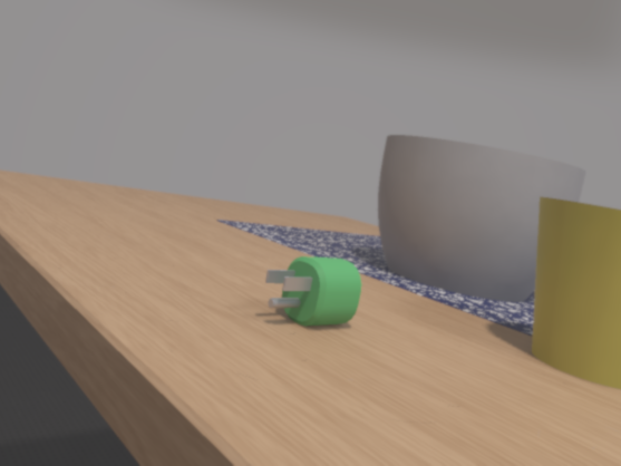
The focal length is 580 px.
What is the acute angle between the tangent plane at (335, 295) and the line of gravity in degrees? 2 deg.
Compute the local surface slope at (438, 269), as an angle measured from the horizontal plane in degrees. 65 deg.
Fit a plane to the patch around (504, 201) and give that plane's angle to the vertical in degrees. 5 deg.
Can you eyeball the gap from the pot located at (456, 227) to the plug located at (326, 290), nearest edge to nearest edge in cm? 17 cm.
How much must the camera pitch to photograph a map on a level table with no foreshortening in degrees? 84 deg.
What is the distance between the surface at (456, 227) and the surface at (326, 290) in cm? 20 cm.
